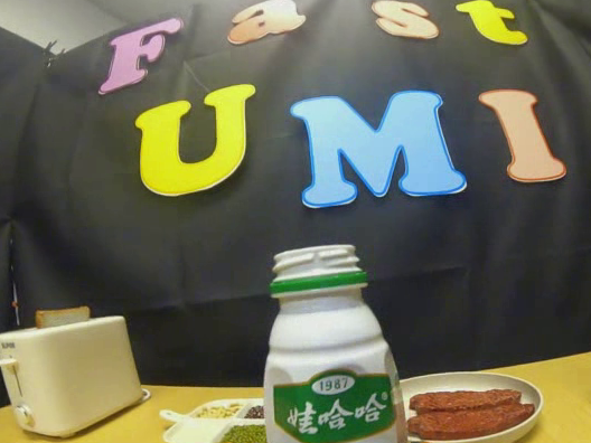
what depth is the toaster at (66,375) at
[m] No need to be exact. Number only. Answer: 0.41
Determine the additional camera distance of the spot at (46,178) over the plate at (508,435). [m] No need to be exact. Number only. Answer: 0.77
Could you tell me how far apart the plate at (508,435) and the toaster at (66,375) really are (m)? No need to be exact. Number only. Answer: 0.56
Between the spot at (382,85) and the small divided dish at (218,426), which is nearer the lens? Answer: small divided dish at (218,426)
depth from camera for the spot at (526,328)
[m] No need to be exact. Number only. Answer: 0.66
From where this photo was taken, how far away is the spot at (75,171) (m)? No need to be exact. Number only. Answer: 0.96
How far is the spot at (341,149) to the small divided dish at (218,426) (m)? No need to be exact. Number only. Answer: 0.68
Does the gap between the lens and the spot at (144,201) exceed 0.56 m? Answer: yep
